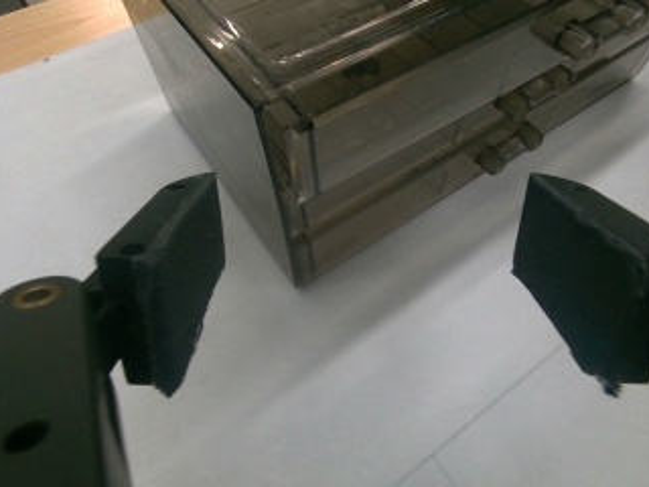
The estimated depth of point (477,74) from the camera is 0.131 m.
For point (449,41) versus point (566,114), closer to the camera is point (449,41).
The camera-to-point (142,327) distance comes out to 0.078 m.
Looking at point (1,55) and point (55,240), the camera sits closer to point (55,240).
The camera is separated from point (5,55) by 0.292 m.
